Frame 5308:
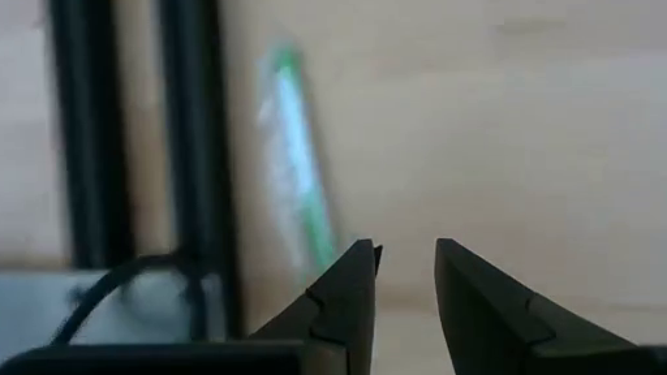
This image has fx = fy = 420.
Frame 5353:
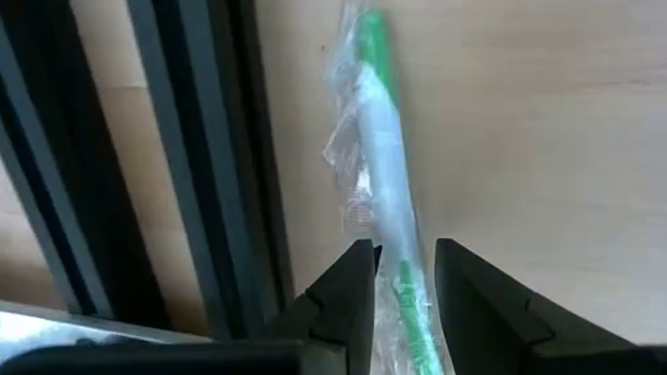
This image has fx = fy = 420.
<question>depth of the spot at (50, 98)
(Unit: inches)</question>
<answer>4.7 inches</answer>
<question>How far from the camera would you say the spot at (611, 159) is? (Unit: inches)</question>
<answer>3.7 inches</answer>
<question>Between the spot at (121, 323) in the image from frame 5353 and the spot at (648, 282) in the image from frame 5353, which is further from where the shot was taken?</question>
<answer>the spot at (121, 323) in the image from frame 5353</answer>
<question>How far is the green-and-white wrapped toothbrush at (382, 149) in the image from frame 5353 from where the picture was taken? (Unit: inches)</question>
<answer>4.0 inches</answer>
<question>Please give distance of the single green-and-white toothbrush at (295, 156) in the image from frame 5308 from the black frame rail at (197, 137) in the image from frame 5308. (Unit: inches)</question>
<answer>1.6 inches</answer>
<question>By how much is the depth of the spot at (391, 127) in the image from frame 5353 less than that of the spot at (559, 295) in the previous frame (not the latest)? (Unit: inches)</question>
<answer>2.0 inches</answer>
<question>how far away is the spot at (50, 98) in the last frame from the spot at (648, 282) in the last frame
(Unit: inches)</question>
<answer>6.6 inches</answer>
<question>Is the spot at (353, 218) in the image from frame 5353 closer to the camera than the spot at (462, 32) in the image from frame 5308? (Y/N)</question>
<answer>Y</answer>
